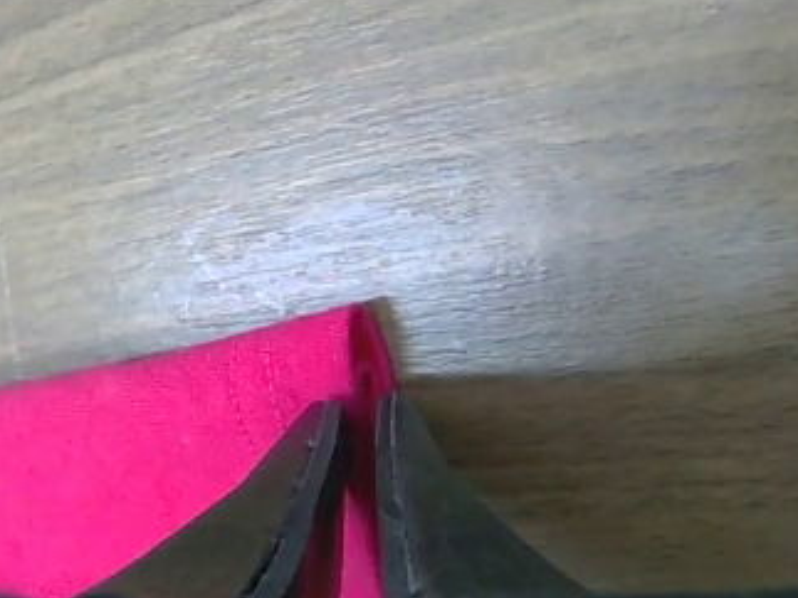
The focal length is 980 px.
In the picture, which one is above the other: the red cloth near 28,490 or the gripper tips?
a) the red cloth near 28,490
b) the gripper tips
b) the gripper tips
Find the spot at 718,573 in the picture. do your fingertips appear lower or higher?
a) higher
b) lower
a) higher
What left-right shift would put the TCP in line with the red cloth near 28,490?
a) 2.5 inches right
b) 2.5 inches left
b) 2.5 inches left
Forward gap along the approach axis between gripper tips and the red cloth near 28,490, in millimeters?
8 millimeters
